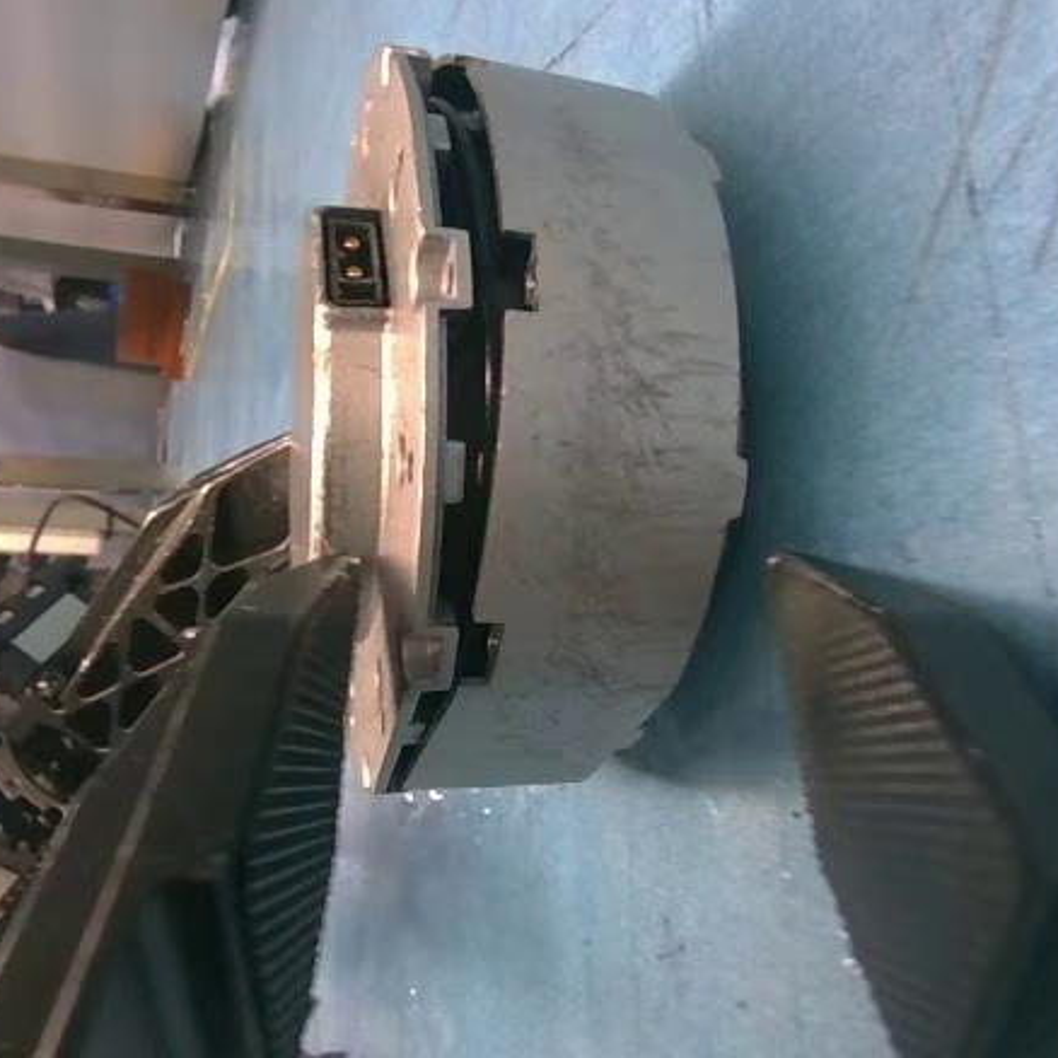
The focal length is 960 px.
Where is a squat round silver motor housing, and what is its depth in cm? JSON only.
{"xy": [518, 387], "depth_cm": 9.6}
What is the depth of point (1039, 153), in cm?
8.1
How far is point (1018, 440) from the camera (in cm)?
8.1
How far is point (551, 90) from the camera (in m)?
0.11
